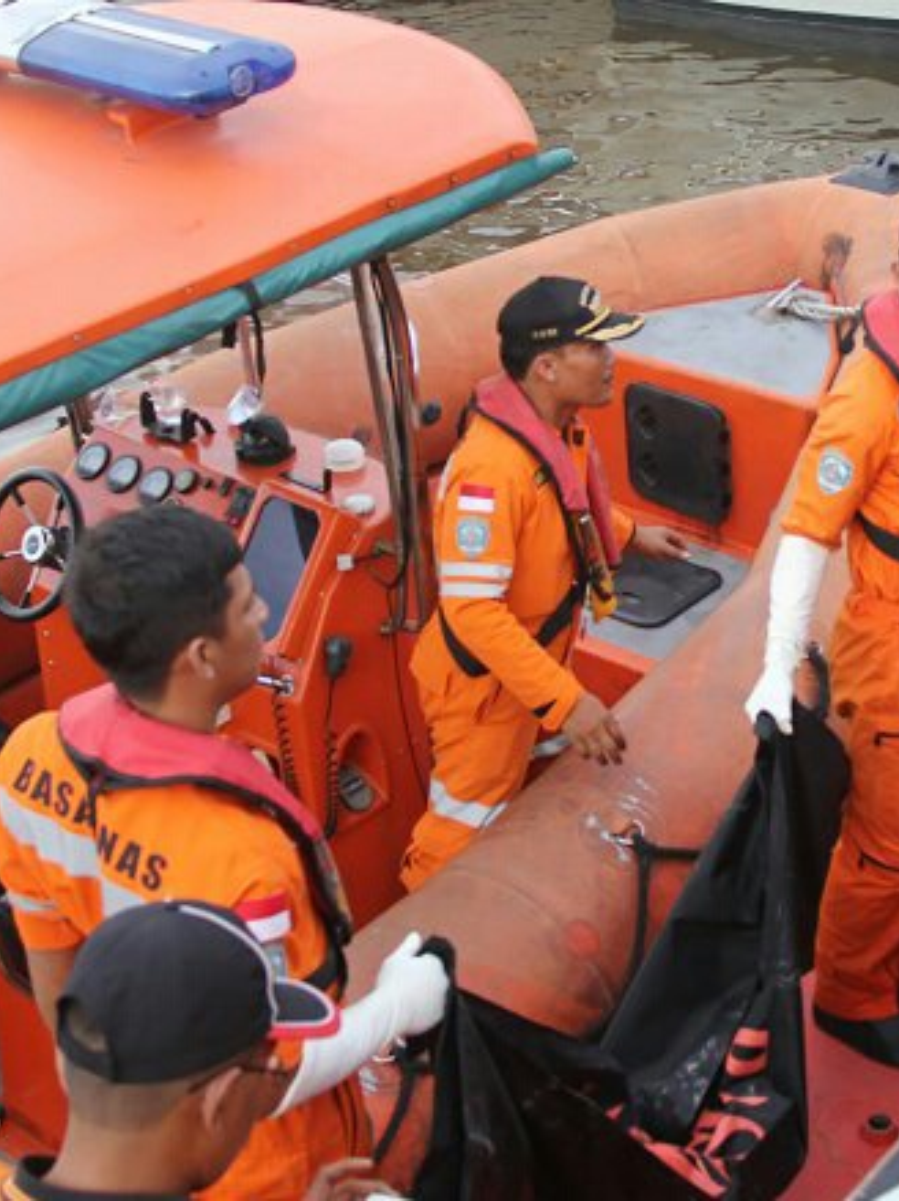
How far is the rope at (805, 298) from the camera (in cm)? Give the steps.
Endpoints: (772, 294), (859, 312)
Physical size ≈ 29.3 cm
Size in pixels = sqrt((859 - 772)^2 + (312 - 294)^2) = 89 px
Focal length ≈ 1730 px
Distance from the camera = focal length * physical size / size in pixels = 1730 * 29.3 / 89 = 569.5 cm
